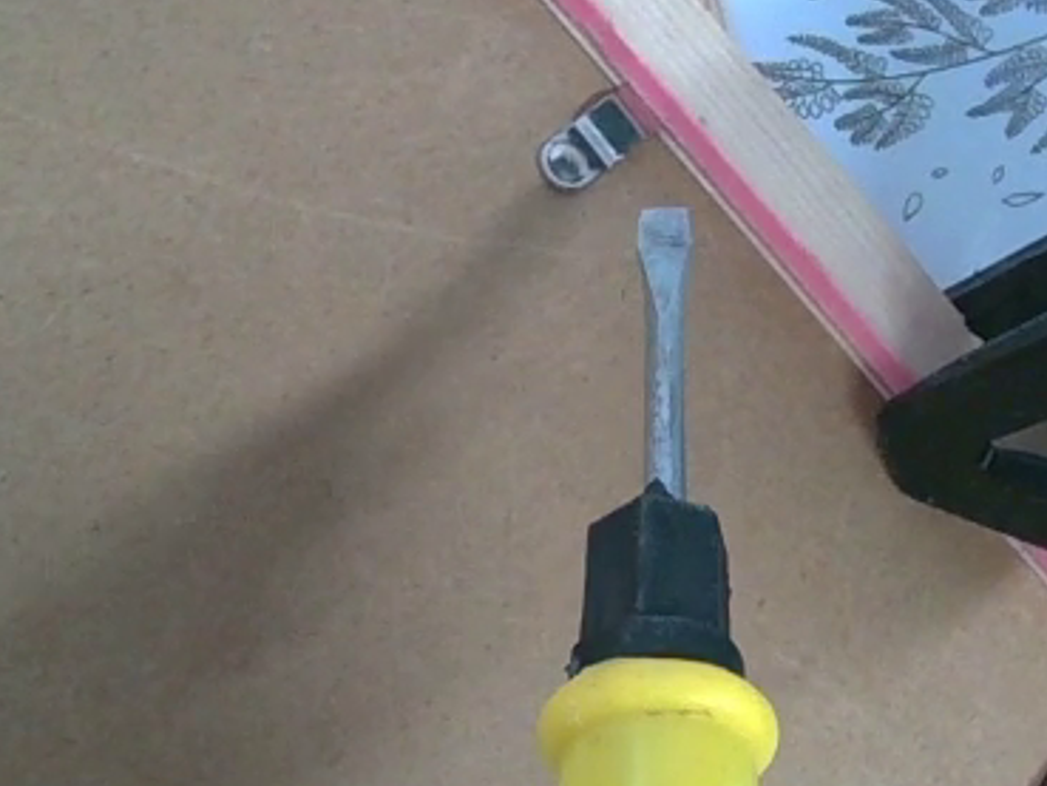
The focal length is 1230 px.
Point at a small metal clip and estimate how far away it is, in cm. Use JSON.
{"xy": [597, 137], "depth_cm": 17.7}
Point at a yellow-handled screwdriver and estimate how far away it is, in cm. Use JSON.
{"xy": [656, 730], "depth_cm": 9.1}
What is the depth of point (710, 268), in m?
0.184
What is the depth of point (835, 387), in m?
0.189
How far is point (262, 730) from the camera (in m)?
0.147
